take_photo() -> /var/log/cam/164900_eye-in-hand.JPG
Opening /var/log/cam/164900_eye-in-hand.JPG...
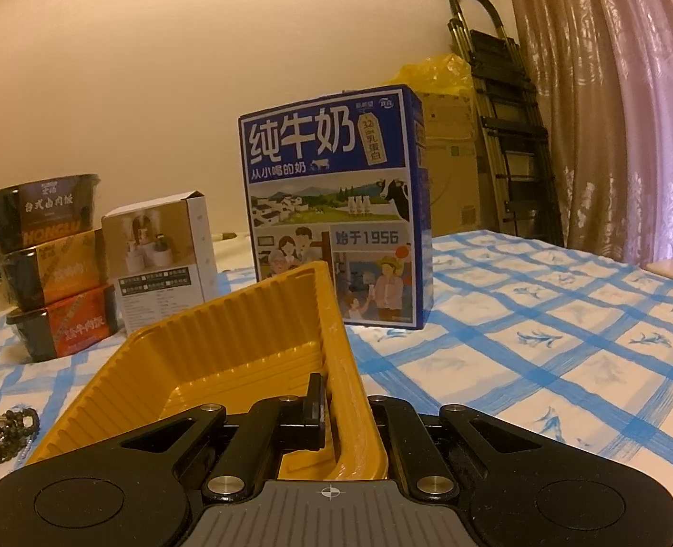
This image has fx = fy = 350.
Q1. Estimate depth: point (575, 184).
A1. About 140.5cm from the camera.

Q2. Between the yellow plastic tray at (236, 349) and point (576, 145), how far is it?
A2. My estimate is 174.2cm.

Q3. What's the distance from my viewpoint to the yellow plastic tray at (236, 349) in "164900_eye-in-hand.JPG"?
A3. I'd say 30.8cm.

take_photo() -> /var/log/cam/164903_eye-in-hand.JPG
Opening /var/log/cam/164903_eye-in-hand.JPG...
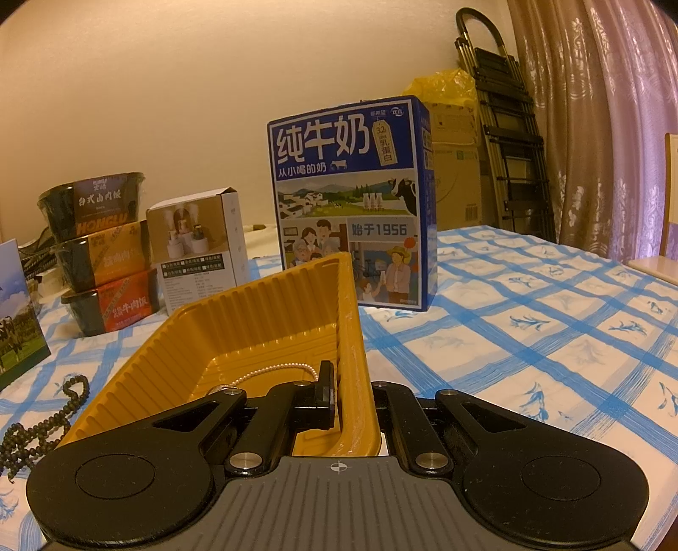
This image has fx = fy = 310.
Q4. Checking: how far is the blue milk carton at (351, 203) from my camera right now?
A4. About 41.3cm.

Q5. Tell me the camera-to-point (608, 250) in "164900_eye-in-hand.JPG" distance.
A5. Somewhere near 133.5cm.

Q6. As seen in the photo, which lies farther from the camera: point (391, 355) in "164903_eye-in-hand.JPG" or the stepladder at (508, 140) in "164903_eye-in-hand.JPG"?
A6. My answer is the stepladder at (508, 140) in "164903_eye-in-hand.JPG".

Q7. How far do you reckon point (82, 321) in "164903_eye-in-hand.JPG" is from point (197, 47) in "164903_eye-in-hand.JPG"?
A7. It's about 122.1cm.

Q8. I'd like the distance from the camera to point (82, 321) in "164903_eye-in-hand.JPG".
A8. Point (82, 321) in "164903_eye-in-hand.JPG" sits about 40.4cm away.

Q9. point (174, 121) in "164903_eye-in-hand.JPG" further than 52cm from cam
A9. yes

